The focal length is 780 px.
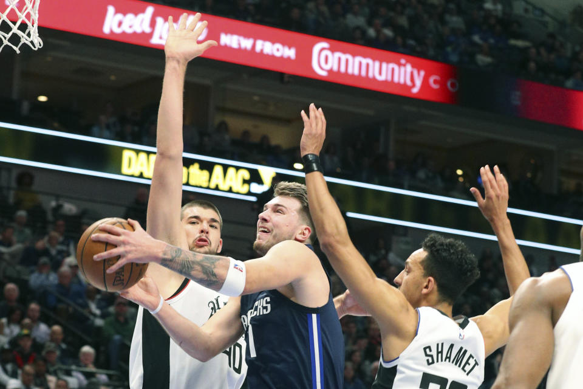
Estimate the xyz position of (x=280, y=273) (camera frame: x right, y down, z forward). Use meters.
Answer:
(-0.04, 0.32, 3.13)

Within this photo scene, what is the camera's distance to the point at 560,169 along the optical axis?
22.9 meters

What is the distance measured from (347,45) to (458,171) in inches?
272

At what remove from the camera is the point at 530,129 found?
64.5 feet

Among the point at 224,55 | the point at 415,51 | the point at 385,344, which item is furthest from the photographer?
the point at 415,51

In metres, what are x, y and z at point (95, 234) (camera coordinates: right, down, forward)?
(-0.73, 0.15, 2.91)

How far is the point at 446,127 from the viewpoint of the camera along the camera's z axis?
21844 mm

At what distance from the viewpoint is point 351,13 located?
57.1 feet

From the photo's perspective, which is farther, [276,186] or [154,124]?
[154,124]

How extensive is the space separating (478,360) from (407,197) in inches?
501

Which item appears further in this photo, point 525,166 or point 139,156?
point 525,166

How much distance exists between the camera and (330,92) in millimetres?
19625

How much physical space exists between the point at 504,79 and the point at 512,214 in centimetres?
300

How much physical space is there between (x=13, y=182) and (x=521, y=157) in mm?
14166

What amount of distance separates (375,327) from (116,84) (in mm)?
10287

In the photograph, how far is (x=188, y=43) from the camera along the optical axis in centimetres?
388

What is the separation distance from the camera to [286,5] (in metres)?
15.5

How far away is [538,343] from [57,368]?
27.0 feet

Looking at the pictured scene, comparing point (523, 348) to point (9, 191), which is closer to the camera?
point (523, 348)

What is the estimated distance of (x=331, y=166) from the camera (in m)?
16.6

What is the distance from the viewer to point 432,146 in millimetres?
23031

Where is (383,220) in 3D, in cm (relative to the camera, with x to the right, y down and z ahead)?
(186, 52, 1577)

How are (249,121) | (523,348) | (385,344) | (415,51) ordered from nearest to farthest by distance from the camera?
(523,348) < (385,344) < (415,51) < (249,121)
